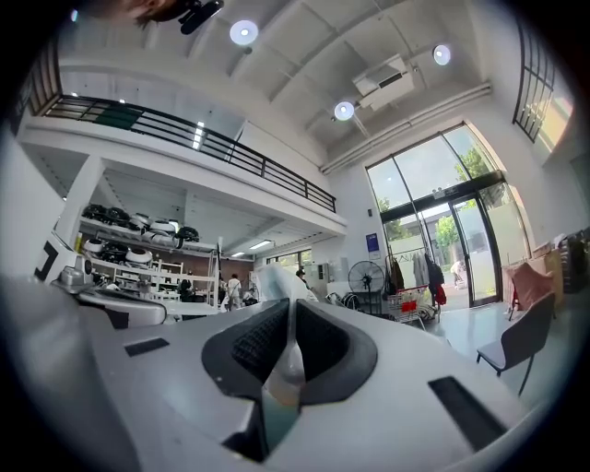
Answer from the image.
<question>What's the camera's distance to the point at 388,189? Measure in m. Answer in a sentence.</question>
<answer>Measured from the camera, the point at 388,189 is 3.385 m away.</answer>
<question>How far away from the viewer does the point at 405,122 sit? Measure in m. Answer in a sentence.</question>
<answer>The point at 405,122 sits 2.511 m from the camera.</answer>
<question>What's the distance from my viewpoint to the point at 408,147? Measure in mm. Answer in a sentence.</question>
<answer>The distance between the lens and the point at 408,147 is 2981 mm.</answer>
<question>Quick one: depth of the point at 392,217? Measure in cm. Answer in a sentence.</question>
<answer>The camera sees the point at 392,217 at a depth of 320.6 cm.</answer>
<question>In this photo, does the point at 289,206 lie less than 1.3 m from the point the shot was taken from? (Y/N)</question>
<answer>N.</answer>
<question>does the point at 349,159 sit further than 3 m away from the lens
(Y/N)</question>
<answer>Y.</answer>
